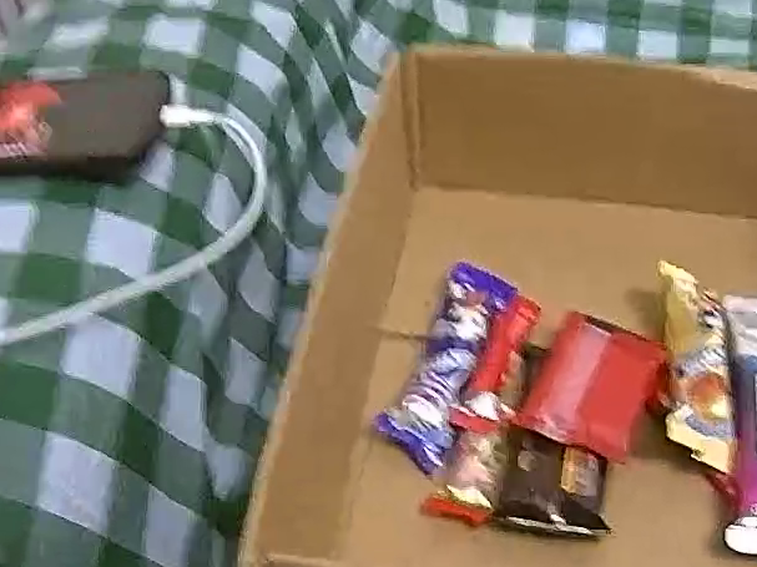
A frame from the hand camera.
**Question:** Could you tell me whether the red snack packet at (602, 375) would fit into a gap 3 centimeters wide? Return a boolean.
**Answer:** False

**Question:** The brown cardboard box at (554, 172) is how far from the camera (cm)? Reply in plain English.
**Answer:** The brown cardboard box at (554, 172) lies at roughly 53.8 centimeters from the camera.

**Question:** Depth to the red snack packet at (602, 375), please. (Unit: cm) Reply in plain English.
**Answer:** From where the picture was taken, the red snack packet at (602, 375) is about 42.7 centimeters away.

